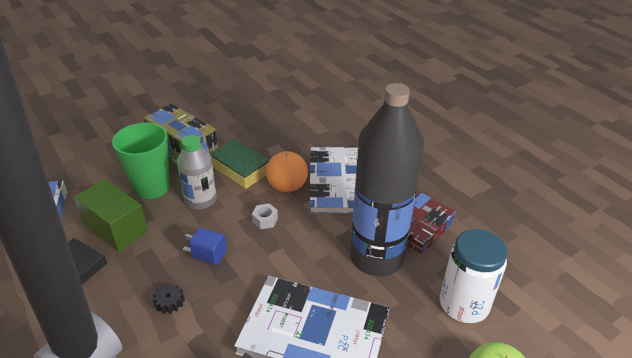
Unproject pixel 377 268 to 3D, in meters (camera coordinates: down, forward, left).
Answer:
(0.138, 0.854, -0.095)

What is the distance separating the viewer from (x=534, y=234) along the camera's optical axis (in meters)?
0.937

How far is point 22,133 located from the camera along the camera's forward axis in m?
0.403

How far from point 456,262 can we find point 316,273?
22.8 centimetres

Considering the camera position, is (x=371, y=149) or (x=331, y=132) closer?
(x=371, y=149)

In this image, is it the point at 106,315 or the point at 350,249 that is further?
the point at 350,249

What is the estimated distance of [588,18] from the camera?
1579 mm

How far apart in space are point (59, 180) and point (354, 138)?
1.840ft

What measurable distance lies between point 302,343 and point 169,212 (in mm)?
360

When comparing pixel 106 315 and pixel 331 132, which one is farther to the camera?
pixel 331 132

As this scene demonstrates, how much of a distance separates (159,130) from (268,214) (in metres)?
0.241

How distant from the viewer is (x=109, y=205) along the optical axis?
887 mm

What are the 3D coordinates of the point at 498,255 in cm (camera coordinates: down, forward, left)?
(10.1, 73.2, -24.0)

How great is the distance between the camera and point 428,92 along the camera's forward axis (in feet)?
4.177

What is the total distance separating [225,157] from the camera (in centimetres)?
103.2

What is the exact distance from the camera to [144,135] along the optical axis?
0.988 m

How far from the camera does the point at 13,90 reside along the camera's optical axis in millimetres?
383
